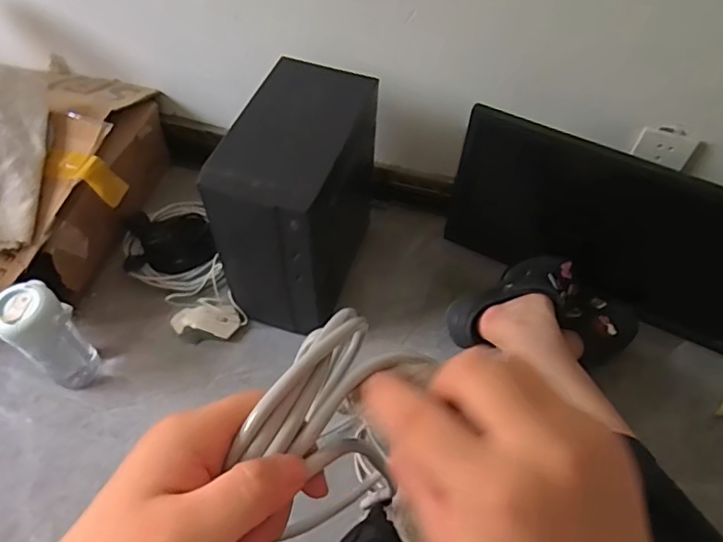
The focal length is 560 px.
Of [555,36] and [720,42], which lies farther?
[555,36]

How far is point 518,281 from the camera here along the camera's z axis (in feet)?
2.798

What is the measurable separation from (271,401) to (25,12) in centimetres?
117.2

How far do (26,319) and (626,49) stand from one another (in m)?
0.966

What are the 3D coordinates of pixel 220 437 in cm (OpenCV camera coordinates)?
(-5.4, 6.3, 21.1)

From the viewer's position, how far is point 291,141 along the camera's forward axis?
2.463ft

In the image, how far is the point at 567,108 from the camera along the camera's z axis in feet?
3.161

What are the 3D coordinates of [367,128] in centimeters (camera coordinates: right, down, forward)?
(0.9, -21.9, 85.3)

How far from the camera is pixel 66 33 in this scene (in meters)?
1.063

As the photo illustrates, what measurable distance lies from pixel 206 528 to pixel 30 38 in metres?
1.210

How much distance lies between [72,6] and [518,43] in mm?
819

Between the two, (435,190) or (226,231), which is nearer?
(226,231)

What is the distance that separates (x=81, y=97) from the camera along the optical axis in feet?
3.352

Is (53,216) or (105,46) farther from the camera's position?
(105,46)

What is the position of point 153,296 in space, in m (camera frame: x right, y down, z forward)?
(-0.377, 0.046, 1.009)

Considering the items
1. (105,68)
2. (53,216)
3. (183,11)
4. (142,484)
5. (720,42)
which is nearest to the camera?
(142,484)

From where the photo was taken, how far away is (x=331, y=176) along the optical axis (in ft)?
2.440

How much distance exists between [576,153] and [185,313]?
0.715 m

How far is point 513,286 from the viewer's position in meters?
0.840

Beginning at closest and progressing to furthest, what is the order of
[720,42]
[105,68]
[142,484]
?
[142,484] < [720,42] < [105,68]

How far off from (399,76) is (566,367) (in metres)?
0.636

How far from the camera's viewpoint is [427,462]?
185mm

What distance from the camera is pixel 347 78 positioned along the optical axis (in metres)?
0.864
